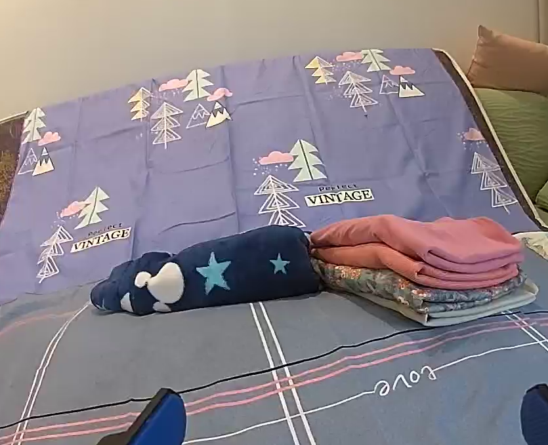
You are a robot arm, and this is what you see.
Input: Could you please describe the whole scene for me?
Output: A rolled dark blue fabric with stars lies beside a stack of folded cloths on a grey-blue cover with striped lines. Behind them is a purple cover printed with trees, pink clouds and the word "VINTAGE", with pink and green cushions at the right. Two blue and black gripper tips show at the bottom edge.
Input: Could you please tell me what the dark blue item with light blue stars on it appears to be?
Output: A rolled-up piece of soft fabric
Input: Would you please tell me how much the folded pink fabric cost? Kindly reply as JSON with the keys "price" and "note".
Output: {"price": null, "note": "The price can't be told from the photo."}
Input: Measure the purple tree-print cover at (x=231, y=158) to the spot at (x=283, y=40), straight line. Roughly is fine.
Output: 22 in
Input: Tell me the distance from the viewpoint to the purple tree-print cover at (x=231, y=158). Roughly is fine.
Output: 42 in
